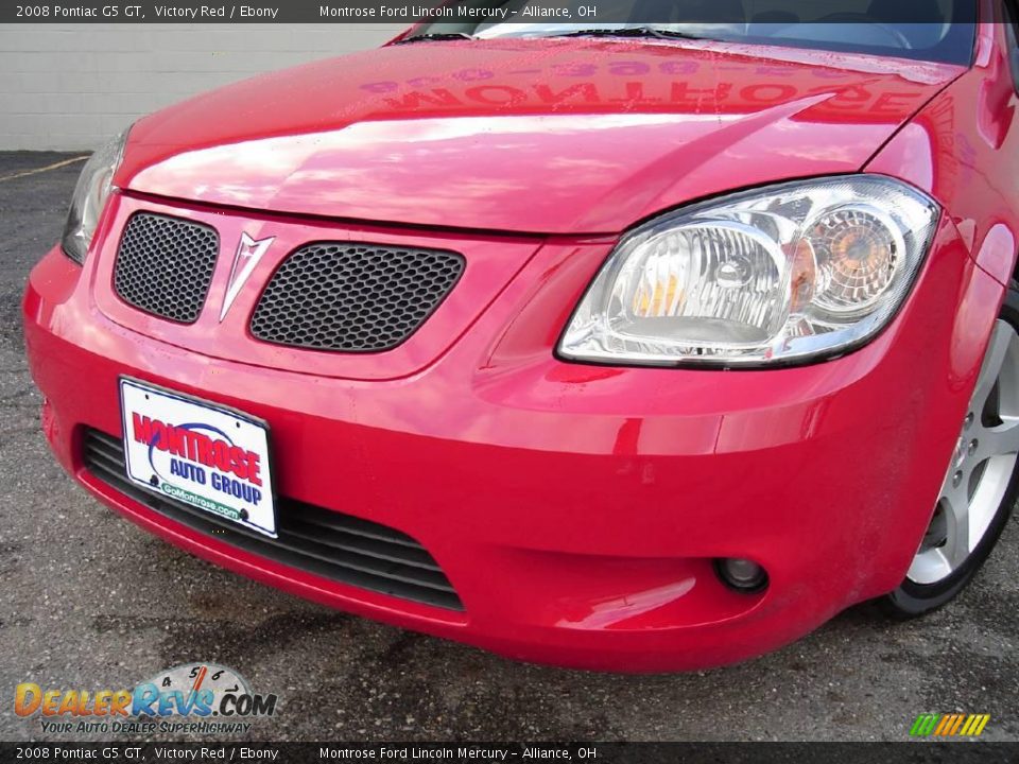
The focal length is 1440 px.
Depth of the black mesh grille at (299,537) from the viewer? 2.02m
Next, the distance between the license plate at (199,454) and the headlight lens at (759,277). 0.81m
